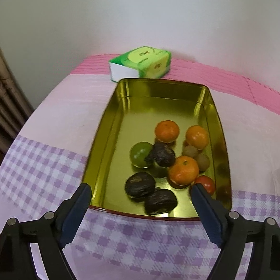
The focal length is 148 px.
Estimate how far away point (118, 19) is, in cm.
34.3
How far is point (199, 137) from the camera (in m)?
0.21
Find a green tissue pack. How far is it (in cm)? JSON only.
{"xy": [141, 64], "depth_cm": 27.7}
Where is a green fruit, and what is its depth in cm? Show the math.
Location: (141, 154)
Endpoints: (138, 168), (141, 141)
Apparent size = √((141 − 138)² + (168 − 141)²) = 27 px
Physical size ≈ 3.7 cm
Depth = focal length × physical size ÷ apparent size = 148 × 3.7 ÷ 27 = 20.3 cm
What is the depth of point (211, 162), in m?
0.22
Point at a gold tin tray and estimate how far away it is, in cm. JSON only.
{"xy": [106, 136], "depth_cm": 23.0}
